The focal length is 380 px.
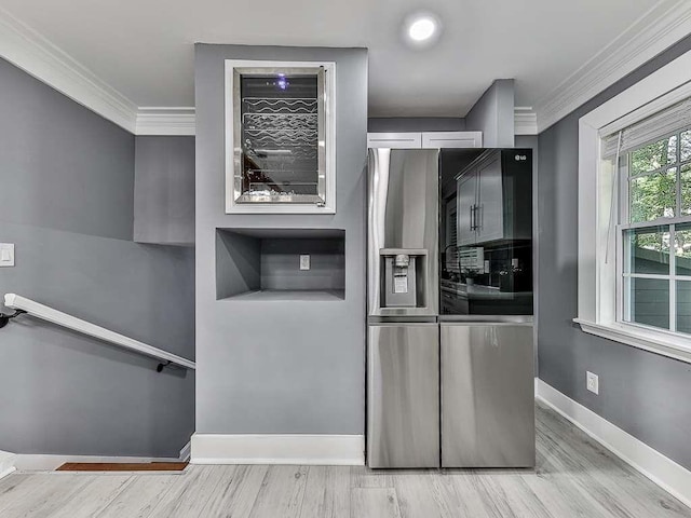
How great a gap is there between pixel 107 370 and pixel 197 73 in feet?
7.11

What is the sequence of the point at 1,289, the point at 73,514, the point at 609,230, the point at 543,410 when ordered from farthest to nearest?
the point at 543,410 > the point at 609,230 > the point at 1,289 > the point at 73,514

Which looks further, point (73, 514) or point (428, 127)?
point (428, 127)

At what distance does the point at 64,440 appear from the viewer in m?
2.39

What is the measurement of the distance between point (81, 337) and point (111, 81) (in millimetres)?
1766

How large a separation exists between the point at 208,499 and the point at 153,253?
218 centimetres

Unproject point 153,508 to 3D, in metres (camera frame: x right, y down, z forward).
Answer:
(-0.89, 1.16, 1.75)

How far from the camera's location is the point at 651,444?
201cm

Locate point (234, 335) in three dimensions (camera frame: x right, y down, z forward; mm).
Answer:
(-633, 436, 2150)

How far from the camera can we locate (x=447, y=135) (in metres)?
2.82

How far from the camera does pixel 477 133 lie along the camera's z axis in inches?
108

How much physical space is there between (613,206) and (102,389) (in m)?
3.71

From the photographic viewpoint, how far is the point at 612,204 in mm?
2406

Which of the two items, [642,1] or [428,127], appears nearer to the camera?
[642,1]

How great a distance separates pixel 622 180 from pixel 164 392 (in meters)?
3.91

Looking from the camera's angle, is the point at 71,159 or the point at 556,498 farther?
the point at 71,159

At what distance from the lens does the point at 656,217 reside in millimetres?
2113

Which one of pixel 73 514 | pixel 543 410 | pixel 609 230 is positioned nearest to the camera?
pixel 73 514

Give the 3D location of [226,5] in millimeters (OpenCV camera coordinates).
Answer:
(-573, -1216, 1806)

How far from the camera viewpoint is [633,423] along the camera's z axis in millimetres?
2133

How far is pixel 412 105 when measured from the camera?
117 inches

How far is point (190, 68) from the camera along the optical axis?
2.43m

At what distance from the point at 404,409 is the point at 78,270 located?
2.30 metres
